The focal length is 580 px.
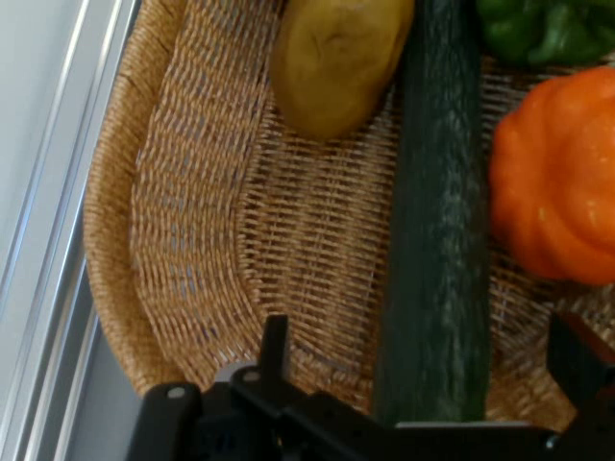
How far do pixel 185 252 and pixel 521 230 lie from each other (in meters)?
0.17

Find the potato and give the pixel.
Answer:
[336,61]

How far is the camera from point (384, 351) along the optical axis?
8.36 inches

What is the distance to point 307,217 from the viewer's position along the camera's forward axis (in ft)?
1.01

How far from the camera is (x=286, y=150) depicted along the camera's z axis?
0.32m

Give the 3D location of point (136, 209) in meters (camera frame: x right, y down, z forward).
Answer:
(-0.084, -0.010, 0.287)

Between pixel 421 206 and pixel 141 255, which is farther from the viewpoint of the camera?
pixel 141 255

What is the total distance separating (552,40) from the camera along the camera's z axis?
0.856ft

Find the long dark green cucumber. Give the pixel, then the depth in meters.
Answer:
[437,240], 0.222 meters

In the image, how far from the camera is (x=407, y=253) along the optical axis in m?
0.23

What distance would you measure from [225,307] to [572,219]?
0.17 metres

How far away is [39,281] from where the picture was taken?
15.22 inches

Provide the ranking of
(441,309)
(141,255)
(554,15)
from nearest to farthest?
(441,309)
(554,15)
(141,255)

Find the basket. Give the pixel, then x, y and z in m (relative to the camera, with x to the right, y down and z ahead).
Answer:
[192, 250], at (-0.061, 0.011, 0.309)

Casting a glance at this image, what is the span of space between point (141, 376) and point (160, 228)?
0.281 feet

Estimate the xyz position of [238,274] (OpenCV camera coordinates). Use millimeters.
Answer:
(-37, 24, 312)

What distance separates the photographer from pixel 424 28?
27.1 centimetres

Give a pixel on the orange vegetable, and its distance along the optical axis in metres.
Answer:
[553,186], 0.218 metres

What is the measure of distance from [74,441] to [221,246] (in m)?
0.17

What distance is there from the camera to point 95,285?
0.26 meters

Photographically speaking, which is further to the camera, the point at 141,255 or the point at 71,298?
the point at 71,298
